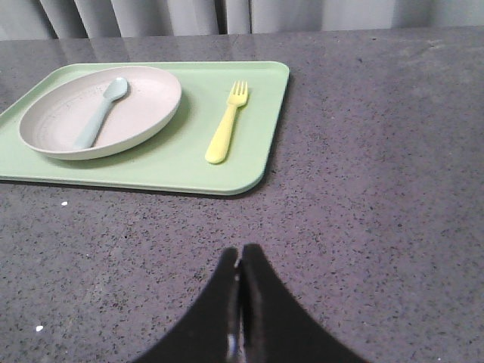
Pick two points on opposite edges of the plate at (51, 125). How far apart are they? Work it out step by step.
True size: about 19.3 cm
Opposite edges: (21, 139), (181, 89)
Size in the image = sqrt((181 - 21)^2 + (139 - 89)^2) = 168 px
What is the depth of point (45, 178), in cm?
39.5
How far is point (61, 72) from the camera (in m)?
0.60
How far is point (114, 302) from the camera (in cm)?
28.4
